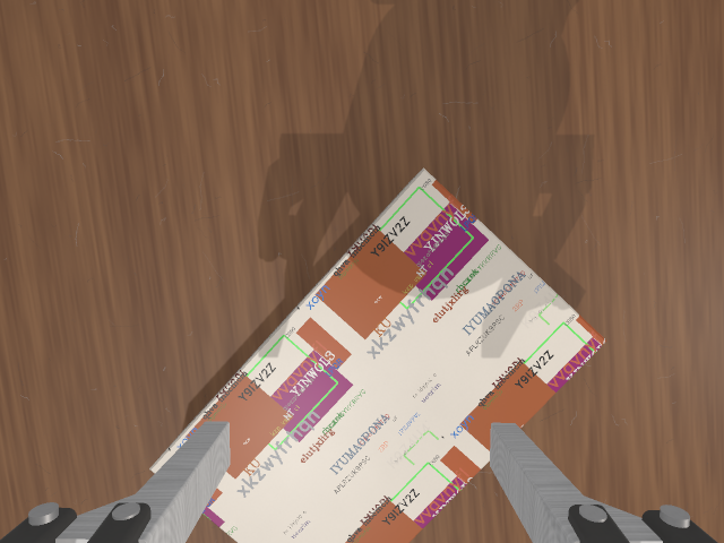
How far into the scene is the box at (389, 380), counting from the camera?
About 0.172 meters.
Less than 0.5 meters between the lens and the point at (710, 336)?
Yes.
